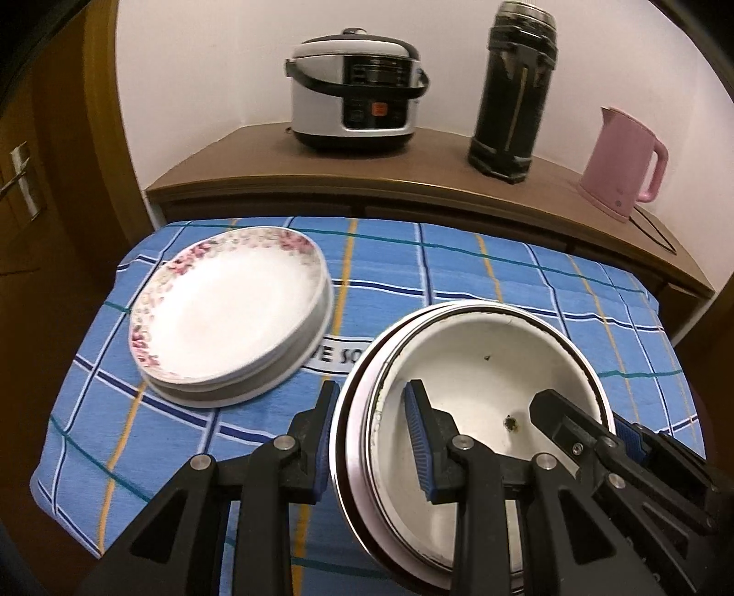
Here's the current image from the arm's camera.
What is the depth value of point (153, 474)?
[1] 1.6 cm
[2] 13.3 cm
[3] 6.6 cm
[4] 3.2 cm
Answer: [2]
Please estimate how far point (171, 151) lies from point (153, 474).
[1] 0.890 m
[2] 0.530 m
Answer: [2]
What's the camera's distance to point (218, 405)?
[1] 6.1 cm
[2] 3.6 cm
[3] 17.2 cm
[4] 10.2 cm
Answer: [3]
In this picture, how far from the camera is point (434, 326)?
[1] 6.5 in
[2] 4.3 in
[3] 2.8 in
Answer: [2]
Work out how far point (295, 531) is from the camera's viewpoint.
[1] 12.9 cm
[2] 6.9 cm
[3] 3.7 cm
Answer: [1]
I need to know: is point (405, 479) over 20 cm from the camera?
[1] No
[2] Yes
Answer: [1]
